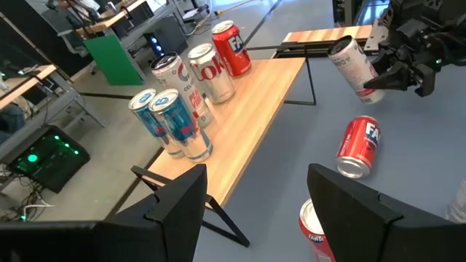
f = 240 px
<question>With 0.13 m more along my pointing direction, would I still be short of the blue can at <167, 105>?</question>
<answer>yes</answer>
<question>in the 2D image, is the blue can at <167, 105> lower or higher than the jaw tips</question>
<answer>higher</answer>
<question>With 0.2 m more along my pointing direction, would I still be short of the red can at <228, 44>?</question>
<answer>yes</answer>
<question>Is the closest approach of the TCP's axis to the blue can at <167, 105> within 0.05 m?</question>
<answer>no</answer>
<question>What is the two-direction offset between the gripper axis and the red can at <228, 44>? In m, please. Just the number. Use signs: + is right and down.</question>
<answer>(-0.024, -0.061)</answer>
